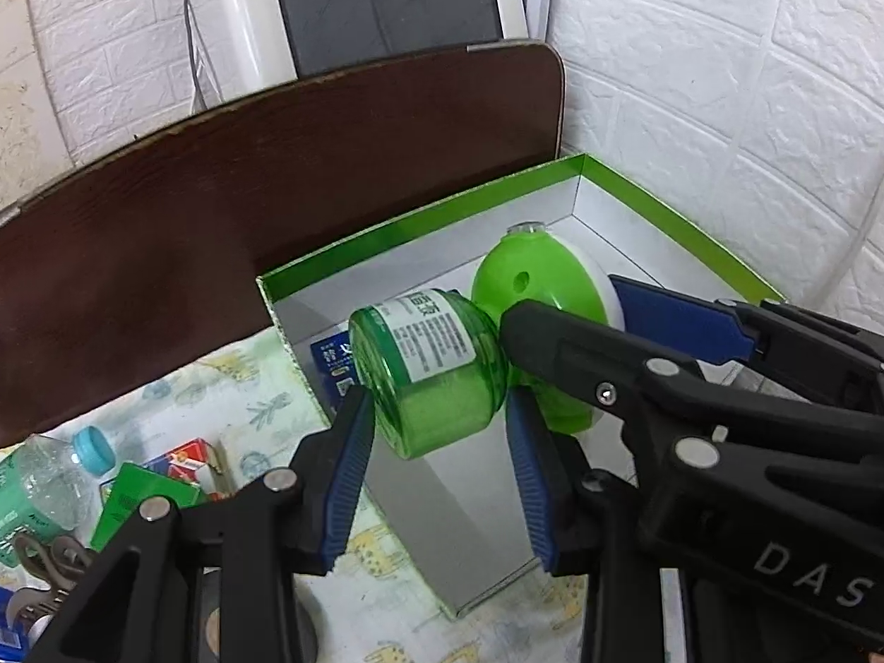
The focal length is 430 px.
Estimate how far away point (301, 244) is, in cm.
25.0
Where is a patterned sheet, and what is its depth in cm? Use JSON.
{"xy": [373, 622], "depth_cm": 16.5}
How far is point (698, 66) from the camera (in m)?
0.219
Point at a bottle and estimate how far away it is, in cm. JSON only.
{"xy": [428, 354], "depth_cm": 9.5}
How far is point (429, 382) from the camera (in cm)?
9.4
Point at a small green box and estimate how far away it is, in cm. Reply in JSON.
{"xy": [134, 485], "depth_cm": 16.9}
